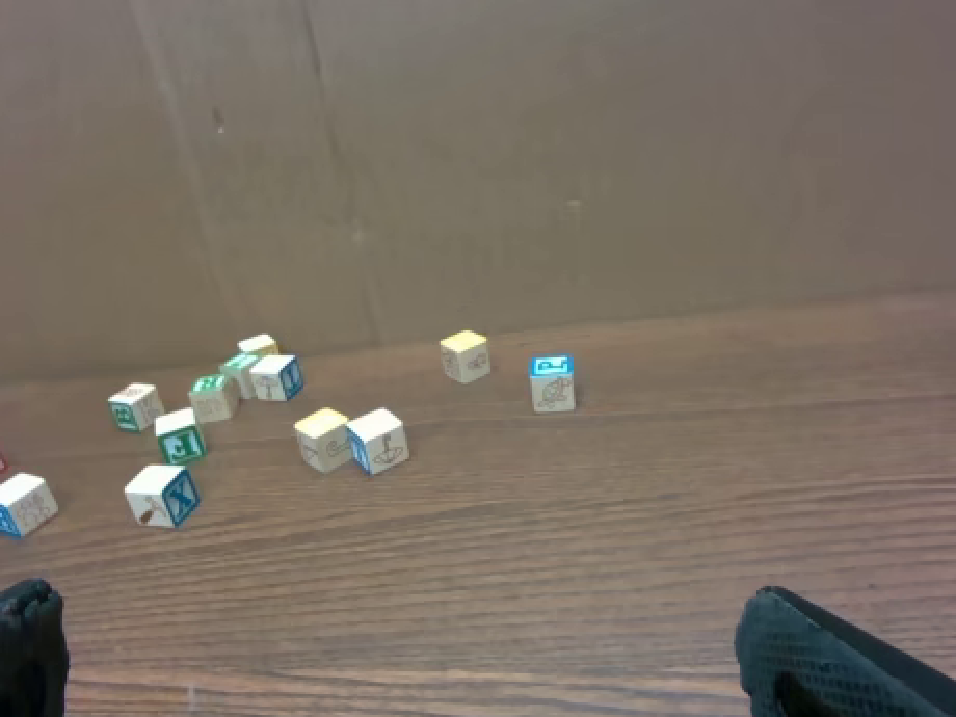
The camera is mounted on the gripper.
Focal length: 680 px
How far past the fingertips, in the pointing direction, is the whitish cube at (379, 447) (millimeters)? Approximately 318 mm
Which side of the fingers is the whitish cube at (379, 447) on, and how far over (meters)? 0.028 m to the left
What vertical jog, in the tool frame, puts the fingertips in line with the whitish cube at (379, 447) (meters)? 0.163 m down
